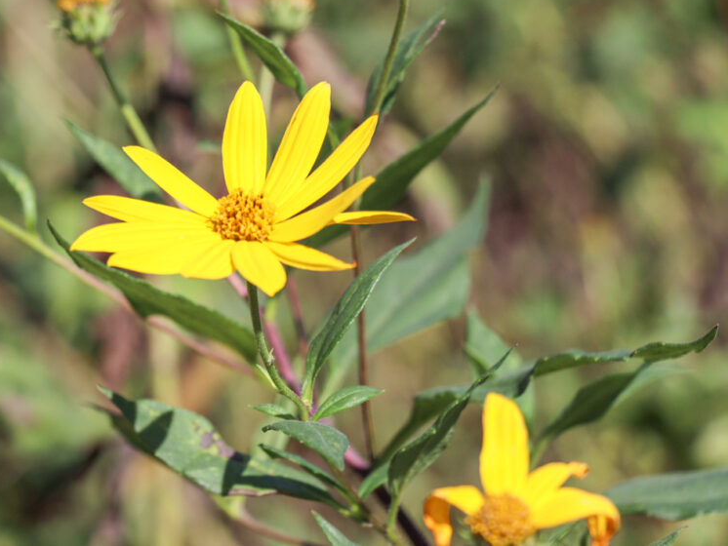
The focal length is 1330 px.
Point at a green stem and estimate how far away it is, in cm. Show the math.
Position in the image: (269, 355)
Edge pixels: (246, 283), (303, 420)
Size in the image = sqrt((303 - 246)^2 + (420 - 283)^2) = 148 px
Actual size: about 2.9 cm
Distance = focal length * actual size / size in the image = 1330 * 2.9 / 148 = 26.1 cm
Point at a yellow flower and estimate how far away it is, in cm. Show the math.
Position in the image: (245, 205)
Edge pixels: (77, 250), (371, 136)
Size in the image = sqrt((371 - 77)^2 + (250 - 136)^2) = 315 px
Actual size: about 7.0 cm
Distance = focal length * actual size / size in the image = 1330 * 7.0 / 315 = 29.6 cm
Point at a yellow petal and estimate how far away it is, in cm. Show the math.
Position in the image: (137, 237)
Edge pixels: (72, 242), (213, 231)
Size in the image = sqrt((213 - 72)^2 + (242 - 231)^2) = 141 px
Actual size: about 3.0 cm
Distance = focal length * actual size / size in the image = 1330 * 3.0 / 141 = 28.3 cm
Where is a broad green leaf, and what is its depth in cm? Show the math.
Position in the image: (208, 453)
Edge pixels: (101, 389), (336, 505)
Size in the image = sqrt((336 - 101)^2 + (505 - 389)^2) = 262 px
Actual size: about 5.7 cm
Distance = focal length * actual size / size in the image = 1330 * 5.7 / 262 = 28.9 cm
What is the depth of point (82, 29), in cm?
34.9
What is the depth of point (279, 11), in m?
0.37
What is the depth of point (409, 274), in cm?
37.2
